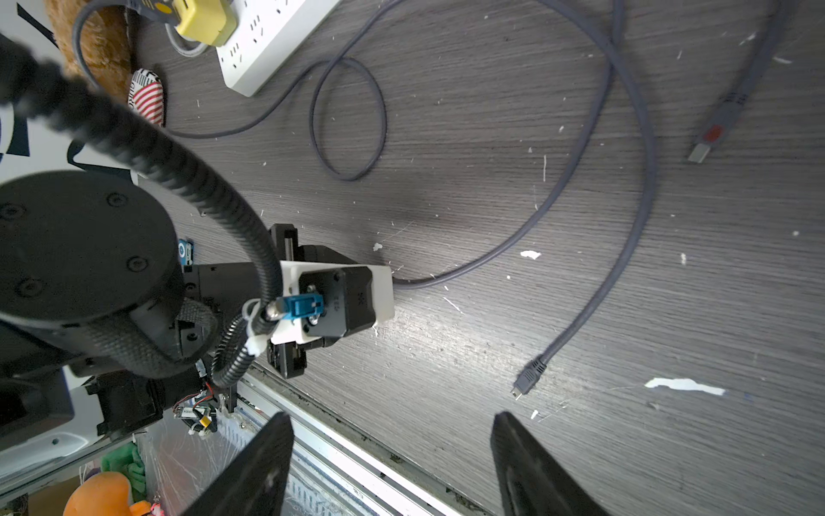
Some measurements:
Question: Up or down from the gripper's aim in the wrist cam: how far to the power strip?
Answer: up 15.5 cm

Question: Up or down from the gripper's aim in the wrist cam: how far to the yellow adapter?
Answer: up 15.7 cm

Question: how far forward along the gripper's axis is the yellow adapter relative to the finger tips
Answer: 29.7 cm

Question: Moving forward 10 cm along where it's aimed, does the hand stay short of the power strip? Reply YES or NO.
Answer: YES

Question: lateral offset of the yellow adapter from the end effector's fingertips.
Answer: left 19.5 cm

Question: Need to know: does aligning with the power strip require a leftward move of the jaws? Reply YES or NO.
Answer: YES

